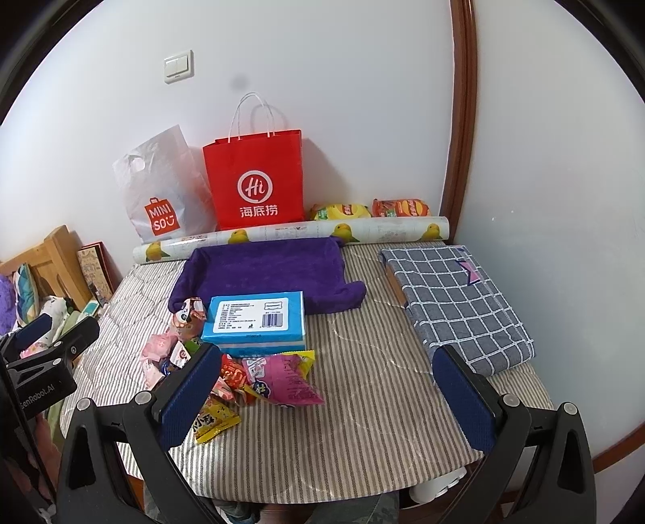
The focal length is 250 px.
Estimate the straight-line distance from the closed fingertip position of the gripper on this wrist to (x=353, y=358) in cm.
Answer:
26.0

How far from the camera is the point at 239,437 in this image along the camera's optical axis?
258 millimetres

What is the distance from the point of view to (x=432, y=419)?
27.8cm

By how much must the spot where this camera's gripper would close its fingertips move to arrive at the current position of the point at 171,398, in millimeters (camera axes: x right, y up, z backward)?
(-54, -5, 65)

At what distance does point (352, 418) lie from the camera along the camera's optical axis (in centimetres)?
28.8

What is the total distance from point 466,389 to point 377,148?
694mm

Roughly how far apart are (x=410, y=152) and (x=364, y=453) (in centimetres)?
73.4

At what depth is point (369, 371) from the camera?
0.344 metres

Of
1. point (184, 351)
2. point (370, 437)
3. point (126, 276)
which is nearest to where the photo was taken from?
point (370, 437)

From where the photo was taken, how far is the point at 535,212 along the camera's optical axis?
0.408m

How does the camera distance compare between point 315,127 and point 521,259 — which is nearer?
point 521,259

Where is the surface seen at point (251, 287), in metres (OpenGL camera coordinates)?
(-0.155, -0.029, -0.489)

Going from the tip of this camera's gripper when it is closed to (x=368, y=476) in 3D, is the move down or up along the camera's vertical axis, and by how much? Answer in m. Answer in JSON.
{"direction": "down", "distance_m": 0.209}

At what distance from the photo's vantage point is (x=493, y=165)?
519mm

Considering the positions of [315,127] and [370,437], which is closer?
[370,437]

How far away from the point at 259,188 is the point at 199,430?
50.4cm

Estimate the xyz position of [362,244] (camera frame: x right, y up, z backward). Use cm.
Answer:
(8.9, 7.4, -62.8)

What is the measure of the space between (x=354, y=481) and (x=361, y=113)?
76.5 centimetres

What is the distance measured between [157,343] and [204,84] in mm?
617

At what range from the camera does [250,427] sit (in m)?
0.273

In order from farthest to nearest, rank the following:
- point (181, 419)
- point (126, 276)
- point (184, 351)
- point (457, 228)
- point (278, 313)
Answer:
point (457, 228)
point (126, 276)
point (278, 313)
point (184, 351)
point (181, 419)

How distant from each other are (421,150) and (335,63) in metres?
0.358

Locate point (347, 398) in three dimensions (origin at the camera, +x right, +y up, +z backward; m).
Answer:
(0.027, -0.173, -0.313)

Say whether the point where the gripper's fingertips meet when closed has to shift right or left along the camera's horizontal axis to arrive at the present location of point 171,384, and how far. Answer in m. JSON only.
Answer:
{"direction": "left", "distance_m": 0.057}

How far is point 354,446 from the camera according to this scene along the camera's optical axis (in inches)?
10.10

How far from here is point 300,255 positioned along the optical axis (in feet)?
1.862

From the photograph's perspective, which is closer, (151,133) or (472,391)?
(472,391)
